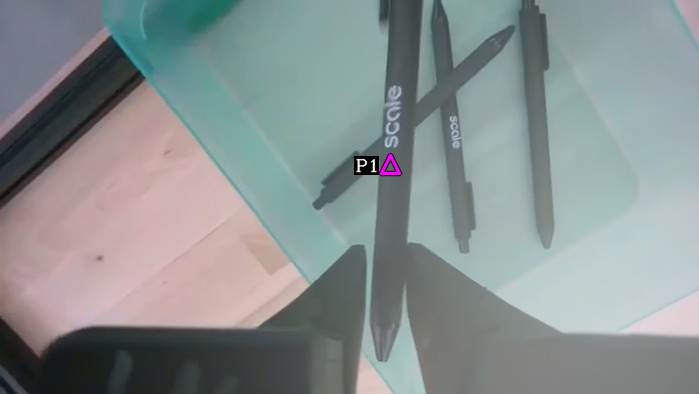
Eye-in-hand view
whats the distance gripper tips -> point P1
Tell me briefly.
Measured at the fingertips, my distance to point P1 is 3.3cm.
